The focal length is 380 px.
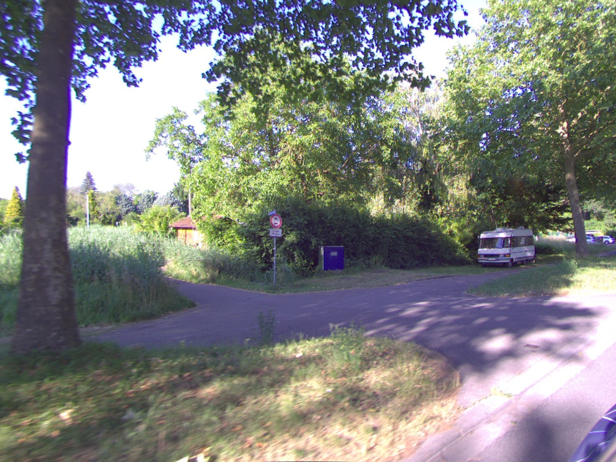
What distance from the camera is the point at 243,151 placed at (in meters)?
25.4

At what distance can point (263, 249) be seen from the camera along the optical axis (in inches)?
793

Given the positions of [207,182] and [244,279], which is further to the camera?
[207,182]

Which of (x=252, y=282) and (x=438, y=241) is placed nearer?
(x=252, y=282)

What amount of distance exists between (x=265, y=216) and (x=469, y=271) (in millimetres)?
12224

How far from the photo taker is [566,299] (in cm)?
861

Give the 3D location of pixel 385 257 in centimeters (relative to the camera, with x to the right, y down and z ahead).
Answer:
(452, 149, 2242)

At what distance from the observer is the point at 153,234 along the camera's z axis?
26566 mm

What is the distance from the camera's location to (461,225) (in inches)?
1201

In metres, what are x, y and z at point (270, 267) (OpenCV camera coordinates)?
(-1.67, 1.57, 17.23)

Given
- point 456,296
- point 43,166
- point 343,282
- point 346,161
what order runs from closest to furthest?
point 43,166
point 456,296
point 343,282
point 346,161

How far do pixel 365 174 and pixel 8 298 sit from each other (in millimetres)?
19818

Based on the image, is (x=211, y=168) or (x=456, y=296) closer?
(x=456, y=296)

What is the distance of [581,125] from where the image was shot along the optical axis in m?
24.8

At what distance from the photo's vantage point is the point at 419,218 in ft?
85.4

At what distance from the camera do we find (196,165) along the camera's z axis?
22751mm

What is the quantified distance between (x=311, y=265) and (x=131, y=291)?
9.42 m

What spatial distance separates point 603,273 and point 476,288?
3556 millimetres

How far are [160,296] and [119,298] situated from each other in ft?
4.57

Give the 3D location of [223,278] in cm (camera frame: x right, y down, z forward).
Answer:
(-391, 213, 1765)

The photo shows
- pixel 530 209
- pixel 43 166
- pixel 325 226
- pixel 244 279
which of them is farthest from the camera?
pixel 530 209

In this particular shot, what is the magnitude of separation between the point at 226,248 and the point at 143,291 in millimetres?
9331

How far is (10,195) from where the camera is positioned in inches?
2898
